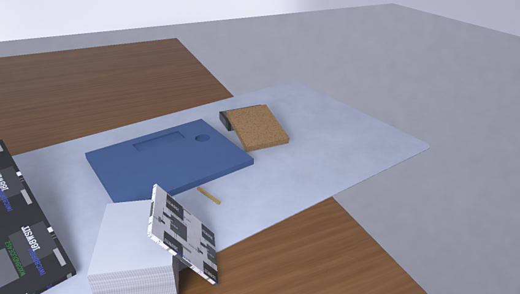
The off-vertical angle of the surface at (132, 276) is 0°.
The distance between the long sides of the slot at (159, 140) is 3 cm.
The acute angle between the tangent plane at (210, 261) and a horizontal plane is 54°.
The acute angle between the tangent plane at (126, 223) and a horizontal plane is 0°.
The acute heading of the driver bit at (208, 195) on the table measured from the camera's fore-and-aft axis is 45°.
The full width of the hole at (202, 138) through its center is 2 cm.
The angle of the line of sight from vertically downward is 59°.
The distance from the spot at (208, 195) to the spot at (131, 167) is 12 cm.
